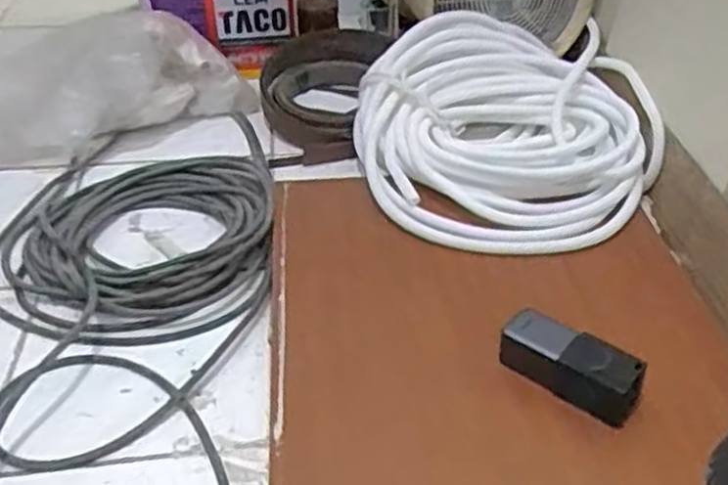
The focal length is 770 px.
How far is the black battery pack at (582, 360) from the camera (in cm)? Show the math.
Edges: (504, 325), (638, 400)
Actual size ≈ 17.0 cm
Size in pixels = √((638 - 504)² + (400 - 325)²) = 154 px
Depth = focal length · actual size / size in pixels = 770 · 17.0 / 154 = 85.0 cm
